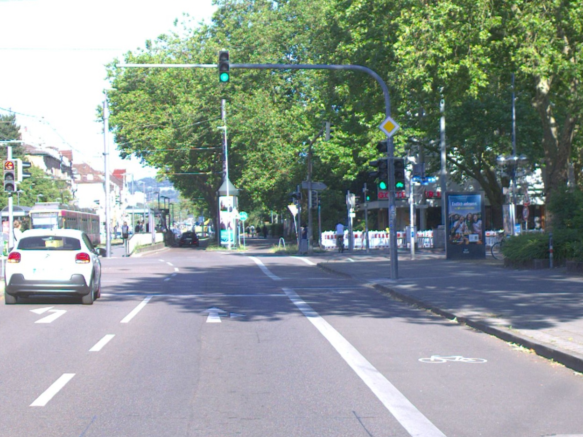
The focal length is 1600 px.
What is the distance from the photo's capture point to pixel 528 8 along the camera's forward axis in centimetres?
5515

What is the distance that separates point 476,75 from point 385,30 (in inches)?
158

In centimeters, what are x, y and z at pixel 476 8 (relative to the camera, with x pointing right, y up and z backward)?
(602, 681, -5212)

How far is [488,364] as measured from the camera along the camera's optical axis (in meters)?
19.0

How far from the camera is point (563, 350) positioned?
1958cm

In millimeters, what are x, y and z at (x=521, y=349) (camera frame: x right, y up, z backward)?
(3065, -1733, -21263)

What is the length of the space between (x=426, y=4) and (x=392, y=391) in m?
39.5

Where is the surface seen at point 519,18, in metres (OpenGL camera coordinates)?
(7.93, 6.91, -55.72)

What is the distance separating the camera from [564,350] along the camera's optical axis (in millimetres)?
19484

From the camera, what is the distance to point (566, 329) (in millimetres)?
23083

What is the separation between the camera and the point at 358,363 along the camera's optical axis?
62.9 feet

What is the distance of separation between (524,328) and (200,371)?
7319 mm

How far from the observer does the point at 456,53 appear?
53.1 metres

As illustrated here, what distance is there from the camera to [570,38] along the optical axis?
172 ft

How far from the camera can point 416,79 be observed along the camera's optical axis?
181ft
